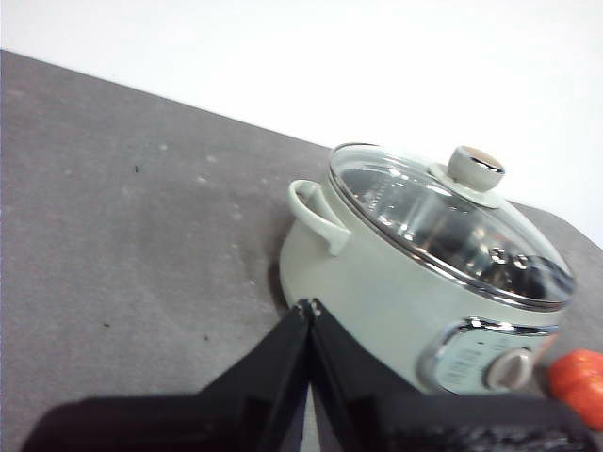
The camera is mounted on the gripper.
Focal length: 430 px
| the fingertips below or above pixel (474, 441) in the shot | above |
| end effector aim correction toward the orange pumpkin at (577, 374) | 0.271 m right; 0.220 m down |
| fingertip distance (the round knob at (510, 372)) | 0.246 m |
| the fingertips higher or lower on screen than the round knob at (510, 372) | higher |
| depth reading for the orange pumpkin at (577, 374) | 0.433 m |
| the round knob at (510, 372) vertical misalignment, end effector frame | 0.138 m down |
